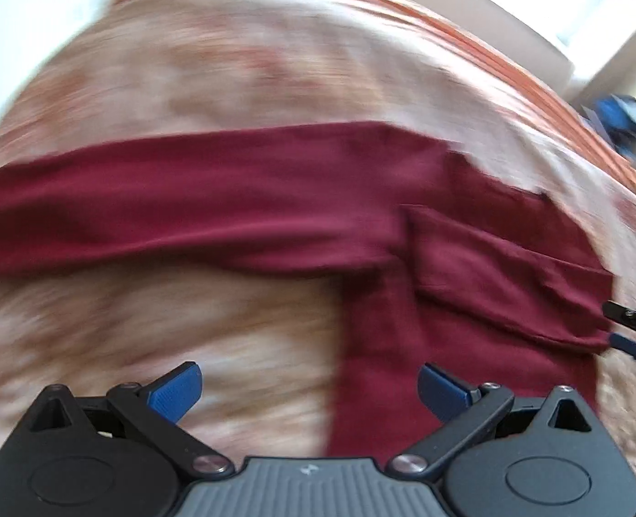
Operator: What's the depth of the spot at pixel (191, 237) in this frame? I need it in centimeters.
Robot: 23.0
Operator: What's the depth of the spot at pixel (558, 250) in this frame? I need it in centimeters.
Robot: 38.4
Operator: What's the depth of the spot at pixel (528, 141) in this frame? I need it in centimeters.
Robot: 46.0
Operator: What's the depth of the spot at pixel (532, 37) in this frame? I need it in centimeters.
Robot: 167.5
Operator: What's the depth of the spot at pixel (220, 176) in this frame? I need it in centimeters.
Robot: 26.6
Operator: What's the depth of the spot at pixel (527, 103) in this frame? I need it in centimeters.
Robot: 89.2
